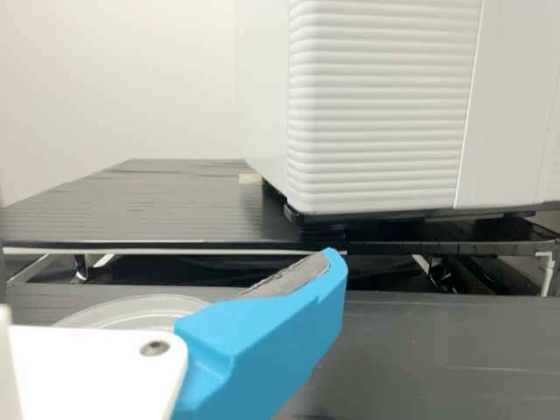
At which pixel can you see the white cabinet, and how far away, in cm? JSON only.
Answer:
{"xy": [377, 105], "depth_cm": 27.3}

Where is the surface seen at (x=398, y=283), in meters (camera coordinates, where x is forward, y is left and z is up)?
(0.646, -0.195, -0.121)

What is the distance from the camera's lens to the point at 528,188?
319 mm

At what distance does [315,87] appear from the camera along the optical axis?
10.31 inches

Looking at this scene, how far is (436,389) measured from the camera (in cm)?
17.2

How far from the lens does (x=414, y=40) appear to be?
26.5 centimetres

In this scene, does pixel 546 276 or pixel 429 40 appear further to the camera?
pixel 546 276

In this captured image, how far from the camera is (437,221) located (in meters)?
0.414

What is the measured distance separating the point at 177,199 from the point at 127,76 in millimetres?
504

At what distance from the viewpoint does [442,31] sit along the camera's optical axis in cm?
26.6

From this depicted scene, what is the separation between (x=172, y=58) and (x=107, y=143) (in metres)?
0.250

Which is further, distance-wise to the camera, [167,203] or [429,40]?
[167,203]

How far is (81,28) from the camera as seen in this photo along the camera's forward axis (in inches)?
33.45

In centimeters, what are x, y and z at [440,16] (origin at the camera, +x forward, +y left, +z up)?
(26.3, -10.7, 12.8)

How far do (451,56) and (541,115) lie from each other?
0.091 metres

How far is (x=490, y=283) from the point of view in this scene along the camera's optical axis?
0.488 meters

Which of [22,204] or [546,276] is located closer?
[546,276]

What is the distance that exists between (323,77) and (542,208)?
22.8 centimetres
